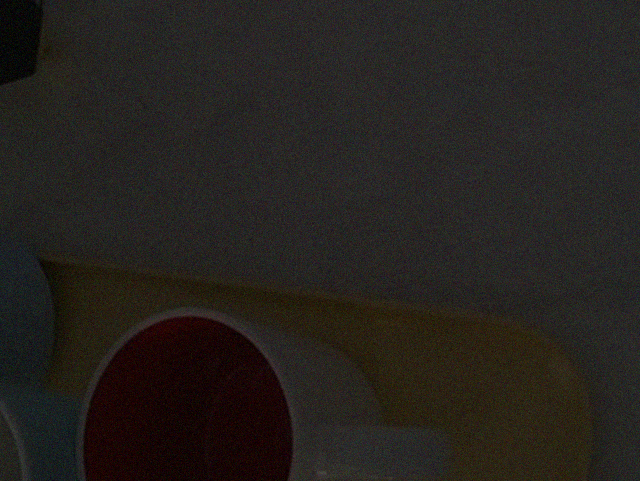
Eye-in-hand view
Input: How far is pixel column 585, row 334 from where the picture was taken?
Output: 11.2 inches
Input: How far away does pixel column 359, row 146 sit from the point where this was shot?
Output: 13.5 inches
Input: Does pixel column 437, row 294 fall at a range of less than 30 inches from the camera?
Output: Yes
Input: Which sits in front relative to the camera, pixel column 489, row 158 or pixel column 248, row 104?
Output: Pixel column 489, row 158
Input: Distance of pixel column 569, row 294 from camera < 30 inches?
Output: Yes
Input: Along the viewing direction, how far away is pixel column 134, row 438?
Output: 11.2 inches
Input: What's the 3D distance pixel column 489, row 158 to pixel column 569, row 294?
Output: 2.4 inches
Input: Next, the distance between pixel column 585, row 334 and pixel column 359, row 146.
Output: 4.7 inches
